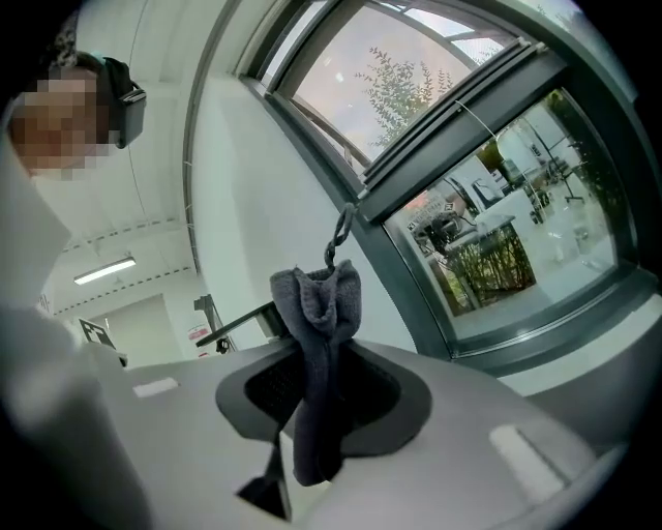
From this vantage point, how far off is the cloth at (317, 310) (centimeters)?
9.3cm
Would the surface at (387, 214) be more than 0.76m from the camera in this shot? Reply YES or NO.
NO
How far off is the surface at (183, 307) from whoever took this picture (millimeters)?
2847mm
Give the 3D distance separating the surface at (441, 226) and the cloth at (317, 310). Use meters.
0.472m
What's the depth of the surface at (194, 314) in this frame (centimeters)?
129.2cm
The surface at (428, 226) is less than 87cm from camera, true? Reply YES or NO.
YES
